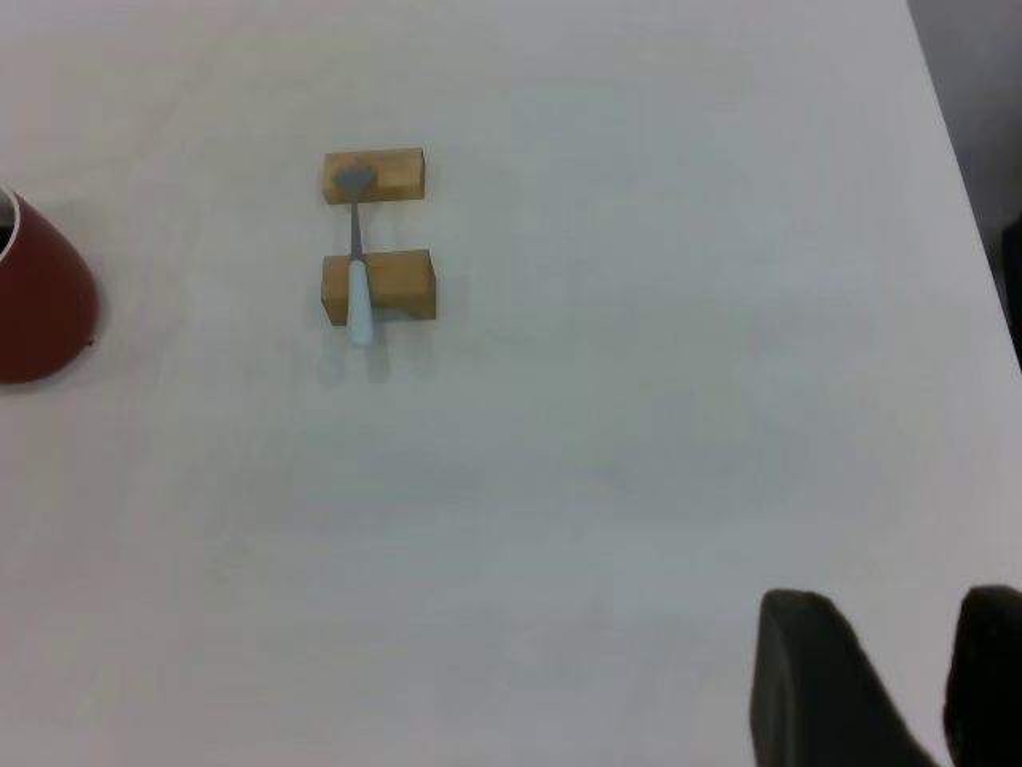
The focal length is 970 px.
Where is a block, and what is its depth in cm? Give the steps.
Position in the image: (400, 168)
Endpoints: (372, 150), (375, 200)
Apparent span = √((375 − 372)² + (200 − 150)²) = 50 px
Physical span ≈ 3.3 cm
Distance from the camera = focal length × physical span / apparent span = 970 × 3.3 / 50 = 64.0 cm
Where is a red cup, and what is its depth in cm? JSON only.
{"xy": [48, 288], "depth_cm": 53.3}
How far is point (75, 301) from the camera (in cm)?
55.7
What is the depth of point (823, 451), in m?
0.508
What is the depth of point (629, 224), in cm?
58.7
